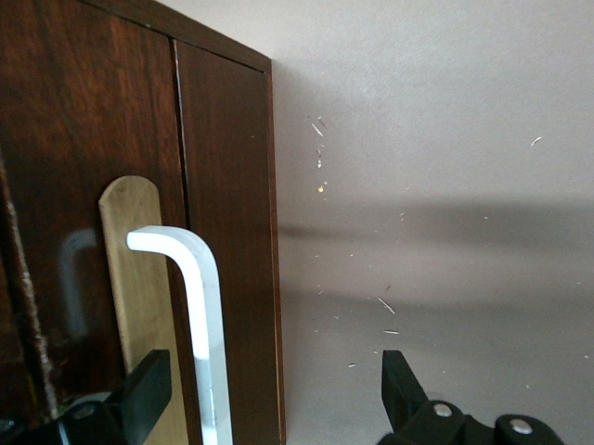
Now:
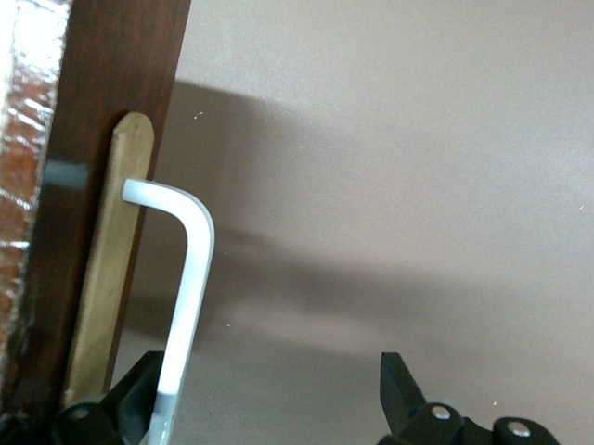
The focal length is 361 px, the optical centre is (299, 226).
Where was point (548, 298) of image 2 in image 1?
out of view
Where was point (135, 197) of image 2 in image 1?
moved
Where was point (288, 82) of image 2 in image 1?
out of view
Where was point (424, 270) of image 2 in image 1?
out of view
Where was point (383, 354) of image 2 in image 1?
on the gripper
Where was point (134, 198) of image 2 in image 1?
moved
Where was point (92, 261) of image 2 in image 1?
moved
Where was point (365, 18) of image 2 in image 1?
out of view
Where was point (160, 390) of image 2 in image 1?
moved
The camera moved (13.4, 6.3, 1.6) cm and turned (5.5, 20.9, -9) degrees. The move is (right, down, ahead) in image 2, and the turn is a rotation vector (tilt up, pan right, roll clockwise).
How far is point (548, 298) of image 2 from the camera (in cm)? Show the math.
In image 1: out of view, so can't triangulate
Depth by eye ~ 26.4 cm
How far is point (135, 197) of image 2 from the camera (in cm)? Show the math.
In image 1: it moved, so can't triangulate
Depth by eye ~ 11.9 cm
